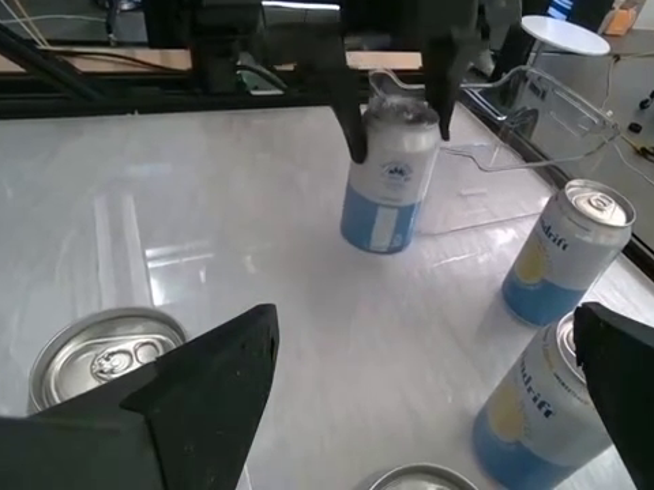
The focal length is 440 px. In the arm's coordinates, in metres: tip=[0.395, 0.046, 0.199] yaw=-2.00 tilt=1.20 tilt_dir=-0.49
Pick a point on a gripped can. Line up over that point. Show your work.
Gripped can: pixel (383, 204)
Where the gripper would land: below the image
Error right in the image: about 0.006 m
Error up in the image: about 0.215 m
Image right, in the arm's axes = (cos(yaw), sin(yaw)) = (cos(-2.00), sin(-2.00)) = (-0.416, -0.909)
Image up, in the arm's axes = (-sin(yaw), cos(yaw)) = (0.909, -0.416)
Move = error right * image right + error up * image up = 0.006 * (-0.416, -0.909) + 0.215 * (0.909, -0.416) = (0.193, -0.095) m
New position = tip + move = (0.395, 0.046) + (0.193, -0.095) = (0.588, -0.049) m
Length of the move = sqrt(0.193^2 + (-0.095)^2) = 0.215 m
Lined up before moving (within 0.02 m)? 0.215 >= 0.02, so no
